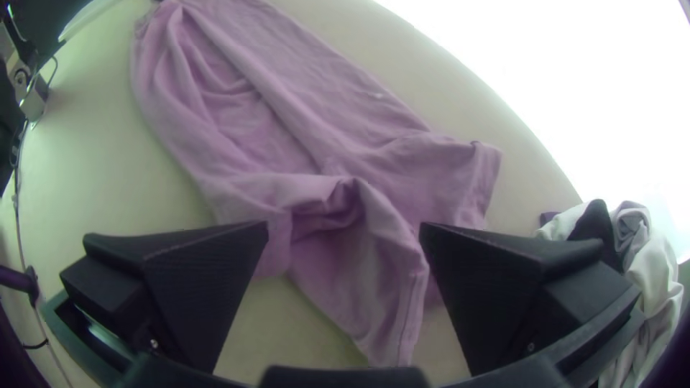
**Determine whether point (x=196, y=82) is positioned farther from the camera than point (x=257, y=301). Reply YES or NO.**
YES

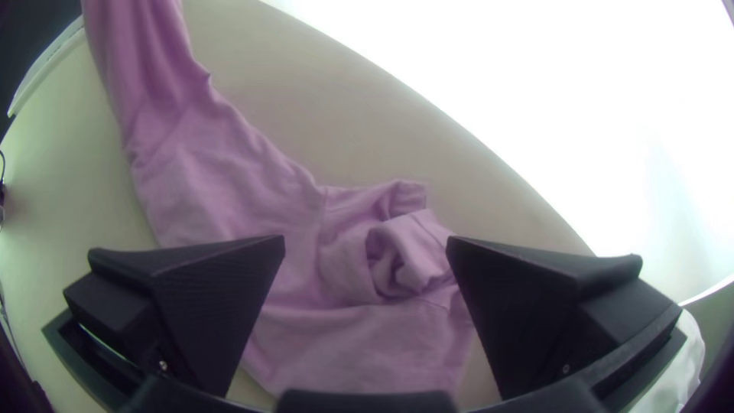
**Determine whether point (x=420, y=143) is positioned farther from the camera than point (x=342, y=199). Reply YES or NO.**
YES

